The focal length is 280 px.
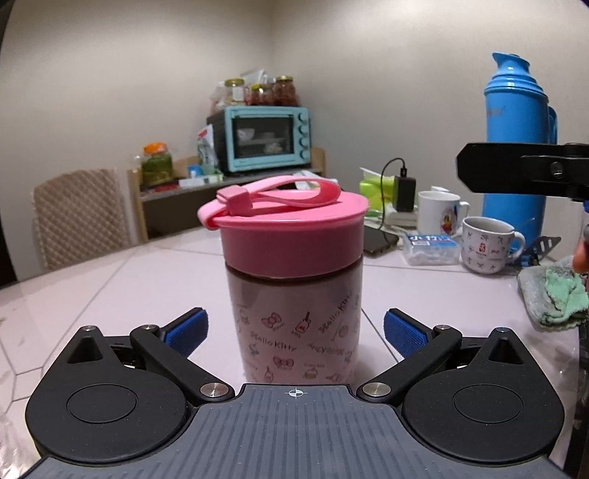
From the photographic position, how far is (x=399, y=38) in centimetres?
79.4

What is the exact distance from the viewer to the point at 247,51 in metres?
1.26

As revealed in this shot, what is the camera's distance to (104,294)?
325 mm

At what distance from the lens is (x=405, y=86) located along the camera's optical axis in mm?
864

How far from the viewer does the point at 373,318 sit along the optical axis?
270mm

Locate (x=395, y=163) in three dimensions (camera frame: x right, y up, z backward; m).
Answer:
(0.391, 0.319, -1.007)

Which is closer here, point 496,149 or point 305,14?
point 496,149

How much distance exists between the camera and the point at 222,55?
3.900ft

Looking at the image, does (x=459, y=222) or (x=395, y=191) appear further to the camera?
(x=395, y=191)

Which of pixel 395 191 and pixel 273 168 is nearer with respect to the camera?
pixel 395 191

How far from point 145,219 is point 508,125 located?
1.18m

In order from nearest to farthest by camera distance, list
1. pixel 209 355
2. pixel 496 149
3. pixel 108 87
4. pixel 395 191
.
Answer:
1. pixel 496 149
2. pixel 209 355
3. pixel 395 191
4. pixel 108 87

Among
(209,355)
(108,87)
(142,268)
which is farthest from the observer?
(108,87)

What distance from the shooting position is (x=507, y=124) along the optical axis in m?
0.29

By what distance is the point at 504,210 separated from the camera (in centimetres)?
33.8

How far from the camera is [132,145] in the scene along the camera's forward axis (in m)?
1.06

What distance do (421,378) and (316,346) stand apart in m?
0.08

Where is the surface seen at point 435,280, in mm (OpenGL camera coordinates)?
(183, -48, -330)

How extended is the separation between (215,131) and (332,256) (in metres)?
1.19

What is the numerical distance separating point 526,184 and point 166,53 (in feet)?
4.92

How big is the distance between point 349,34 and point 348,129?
459 millimetres

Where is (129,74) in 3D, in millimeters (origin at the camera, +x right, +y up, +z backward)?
(-781, 794, -942)

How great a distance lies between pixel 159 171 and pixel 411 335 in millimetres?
1174
